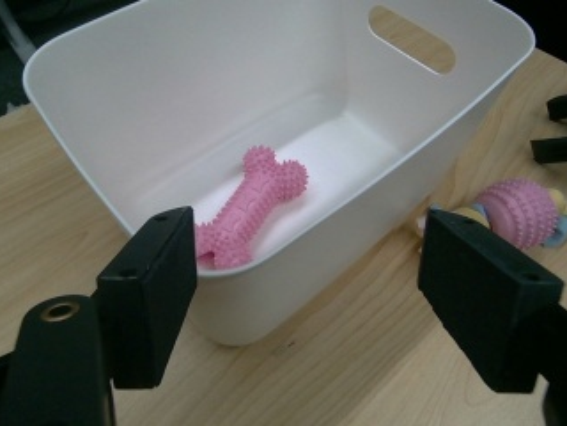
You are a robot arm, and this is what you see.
**Estimate the distance from the camera to the surface at (303, 217). (Unit: cm) Use a full sentence.**
Judging by eye, the surface at (303, 217) is 32.6 cm from the camera.

**Compute the depth of the white tub at (116, 98) in camera coordinates. (Unit: cm) Use a full sentence.**
The range from the camera to the white tub at (116, 98) is 25.6 cm.

**Does the pink bone at (250, 206) lie farther from the camera than the surface at (420, 153)? Write 1 for yes and 0 for no.**
1

**From this vantage point, how far off is the surface at (179, 71), in cm? Use a full sentence.**
In this image, the depth of the surface at (179, 71) is roughly 28.1 cm.

**quick q: the surface at (179, 110) under 60 cm from the cam? Write 1 for yes and 0 for no.**
1

**Can you tell how far the surface at (302, 91) is from the camera, in cm? Use a full sentence.**
From the lens, the surface at (302, 91) is about 37.9 cm away.

